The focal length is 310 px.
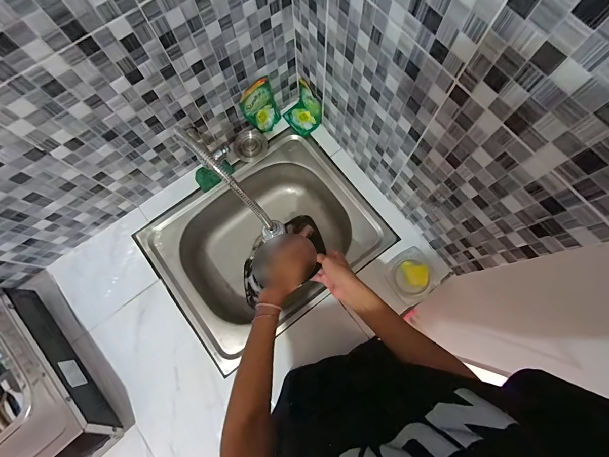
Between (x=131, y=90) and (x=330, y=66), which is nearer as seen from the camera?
(x=131, y=90)

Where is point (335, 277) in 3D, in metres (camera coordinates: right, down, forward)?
(0.057, 0.090, 0.569)

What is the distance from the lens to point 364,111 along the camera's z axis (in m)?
0.603

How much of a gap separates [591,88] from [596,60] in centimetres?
2.4

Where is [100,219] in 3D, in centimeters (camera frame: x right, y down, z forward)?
(-47.1, -2.0, 71.7)

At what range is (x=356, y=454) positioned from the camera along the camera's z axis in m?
0.265

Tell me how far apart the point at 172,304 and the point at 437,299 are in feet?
2.440

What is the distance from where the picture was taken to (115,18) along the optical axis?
0.414 meters

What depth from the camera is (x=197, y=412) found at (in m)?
0.643

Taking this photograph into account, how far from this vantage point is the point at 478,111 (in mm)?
381

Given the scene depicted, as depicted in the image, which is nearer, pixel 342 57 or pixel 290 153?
pixel 342 57

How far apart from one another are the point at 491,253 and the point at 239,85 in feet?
1.922

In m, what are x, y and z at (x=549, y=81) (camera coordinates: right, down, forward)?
(0.230, -0.138, 0.292)

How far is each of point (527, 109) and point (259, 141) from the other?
1.914 feet

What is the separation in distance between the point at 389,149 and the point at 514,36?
0.319 m

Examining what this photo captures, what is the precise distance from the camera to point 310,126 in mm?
805

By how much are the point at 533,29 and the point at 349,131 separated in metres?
0.444

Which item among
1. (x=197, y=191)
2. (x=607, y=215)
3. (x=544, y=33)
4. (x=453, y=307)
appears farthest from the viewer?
(x=453, y=307)

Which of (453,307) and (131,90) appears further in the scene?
(453,307)

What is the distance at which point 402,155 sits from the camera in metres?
0.587

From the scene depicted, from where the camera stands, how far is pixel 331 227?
86.4cm

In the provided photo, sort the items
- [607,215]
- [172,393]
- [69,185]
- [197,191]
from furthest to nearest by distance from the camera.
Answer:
[197,191] → [172,393] → [69,185] → [607,215]

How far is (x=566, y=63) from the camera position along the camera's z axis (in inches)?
10.71
